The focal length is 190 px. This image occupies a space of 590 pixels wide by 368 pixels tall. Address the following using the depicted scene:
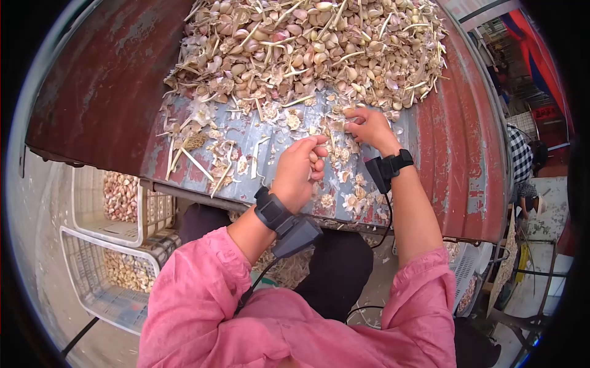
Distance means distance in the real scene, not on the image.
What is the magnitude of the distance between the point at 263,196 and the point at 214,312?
0.592 ft

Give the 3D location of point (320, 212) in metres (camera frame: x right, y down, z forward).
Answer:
(0.047, 0.054, 0.349)

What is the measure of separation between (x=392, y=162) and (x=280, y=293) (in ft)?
1.150

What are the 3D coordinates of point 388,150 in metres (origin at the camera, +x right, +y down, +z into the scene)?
(0.154, -0.055, 0.283)

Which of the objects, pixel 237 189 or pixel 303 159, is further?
pixel 237 189

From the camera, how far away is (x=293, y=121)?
34.6cm

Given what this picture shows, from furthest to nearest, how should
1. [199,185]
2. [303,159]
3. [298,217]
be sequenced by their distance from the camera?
[298,217] > [199,185] > [303,159]

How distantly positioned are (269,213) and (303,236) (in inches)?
2.09

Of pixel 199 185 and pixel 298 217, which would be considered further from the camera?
pixel 298 217

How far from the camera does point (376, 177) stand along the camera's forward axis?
33.7 cm

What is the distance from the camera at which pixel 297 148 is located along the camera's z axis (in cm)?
27.5

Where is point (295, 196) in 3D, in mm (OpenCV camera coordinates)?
(1, 16, 251)

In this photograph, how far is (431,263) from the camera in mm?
205

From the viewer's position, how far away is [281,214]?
0.791 feet

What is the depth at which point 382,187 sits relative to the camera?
0.331m

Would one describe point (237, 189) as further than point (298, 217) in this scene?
No

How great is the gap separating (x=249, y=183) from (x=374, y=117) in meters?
0.255

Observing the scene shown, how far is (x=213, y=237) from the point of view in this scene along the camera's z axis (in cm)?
23.5

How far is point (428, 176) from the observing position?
35.5 cm

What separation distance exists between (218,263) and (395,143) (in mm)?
330

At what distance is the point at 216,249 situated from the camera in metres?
0.223

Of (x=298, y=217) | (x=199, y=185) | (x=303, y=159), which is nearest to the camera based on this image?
(x=303, y=159)

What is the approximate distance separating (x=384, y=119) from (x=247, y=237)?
0.307 metres
